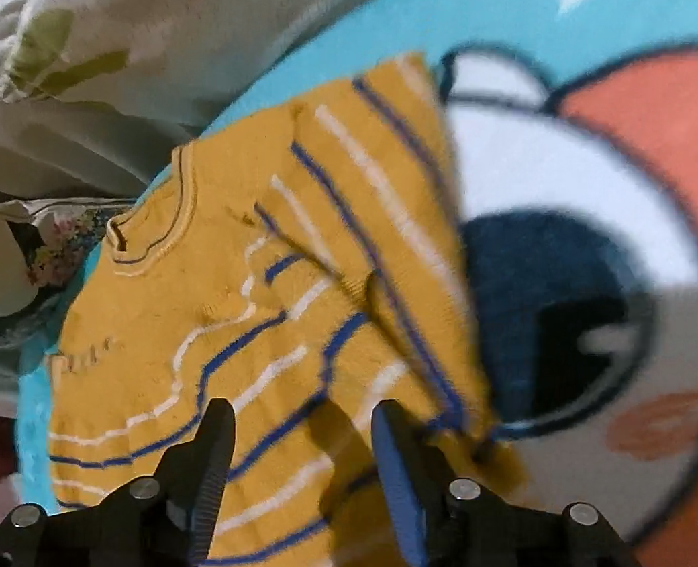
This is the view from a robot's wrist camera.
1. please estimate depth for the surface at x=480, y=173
15.2 cm.
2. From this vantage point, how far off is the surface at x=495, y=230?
14.3 cm from the camera.
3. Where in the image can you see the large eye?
x=564, y=323
